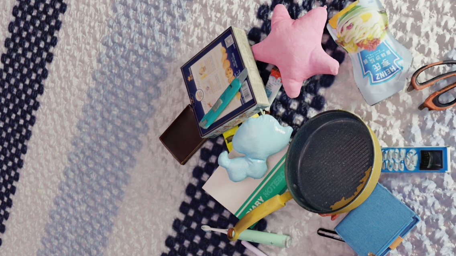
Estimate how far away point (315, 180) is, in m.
0.673
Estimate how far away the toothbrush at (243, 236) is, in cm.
84.1
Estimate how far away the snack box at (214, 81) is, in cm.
80.1
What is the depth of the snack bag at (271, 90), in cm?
79.4
